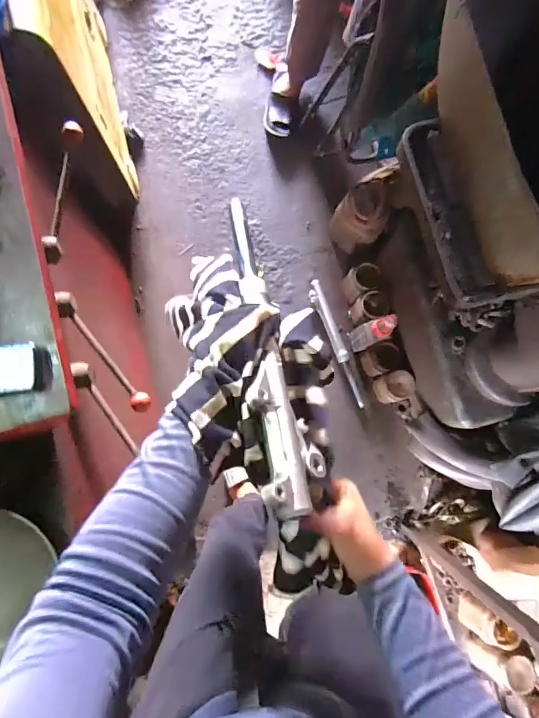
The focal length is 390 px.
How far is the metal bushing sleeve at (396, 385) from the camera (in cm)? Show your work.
Opposite edges: (374, 394), (414, 379)
True span: about 14.0 cm
Span in pixels = sqrt((414 - 374)^2 + (394 - 379)^2) = 43 px
Depth = focal length * true span / span in pixels = 390 * 14.0 / 43 = 127.0 cm
